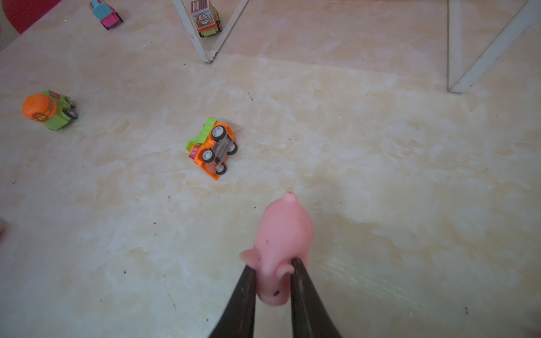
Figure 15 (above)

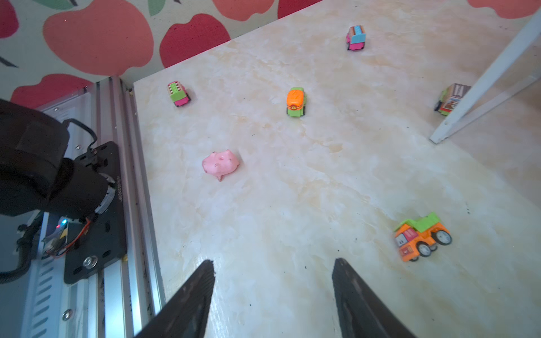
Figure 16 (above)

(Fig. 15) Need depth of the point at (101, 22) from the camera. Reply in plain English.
It's roughly 34.2 centimeters from the lens.

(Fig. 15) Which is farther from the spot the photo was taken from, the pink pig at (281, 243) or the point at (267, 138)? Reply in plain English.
The point at (267, 138) is farther.

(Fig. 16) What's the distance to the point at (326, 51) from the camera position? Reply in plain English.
Roughly 39.1 centimeters.

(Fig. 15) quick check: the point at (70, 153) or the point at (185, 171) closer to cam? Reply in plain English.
The point at (185, 171) is the nearer one.

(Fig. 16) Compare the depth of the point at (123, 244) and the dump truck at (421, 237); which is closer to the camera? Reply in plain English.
That's the dump truck at (421, 237).

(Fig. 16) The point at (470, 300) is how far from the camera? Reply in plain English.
Roughly 17.8 centimeters from the viewpoint.

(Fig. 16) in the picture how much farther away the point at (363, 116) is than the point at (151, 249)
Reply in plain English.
5.5 centimeters farther.

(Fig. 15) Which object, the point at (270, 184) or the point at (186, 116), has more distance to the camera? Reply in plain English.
The point at (186, 116) is deeper.

